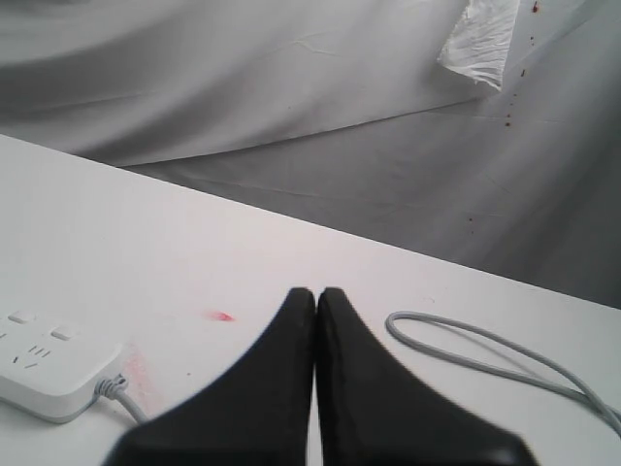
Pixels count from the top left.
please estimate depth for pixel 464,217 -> roughly 1110 mm
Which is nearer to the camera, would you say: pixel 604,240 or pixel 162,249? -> pixel 162,249
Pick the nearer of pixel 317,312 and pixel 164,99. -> pixel 317,312
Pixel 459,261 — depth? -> roughly 1144 mm
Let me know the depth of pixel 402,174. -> roughly 1110 mm
